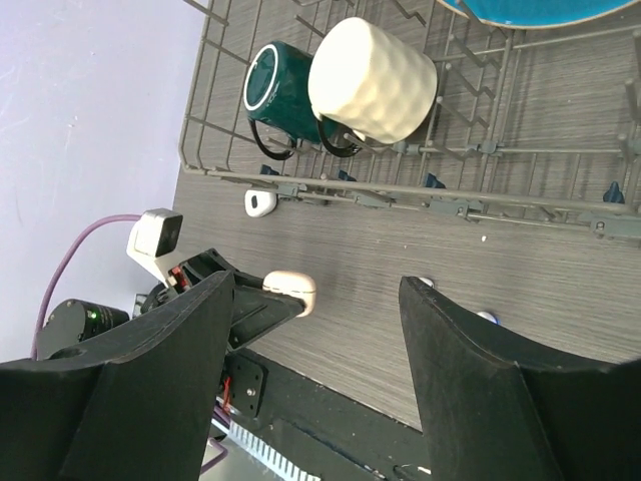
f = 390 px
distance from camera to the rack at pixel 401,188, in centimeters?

approx. 23.1 centimeters

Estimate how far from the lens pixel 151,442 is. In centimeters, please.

approx. 8.0 centimeters

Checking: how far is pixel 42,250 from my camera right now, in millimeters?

approx. 654 millimeters

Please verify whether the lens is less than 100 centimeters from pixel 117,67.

yes

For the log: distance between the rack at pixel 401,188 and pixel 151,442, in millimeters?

approx. 186 millimeters

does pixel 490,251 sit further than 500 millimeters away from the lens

no

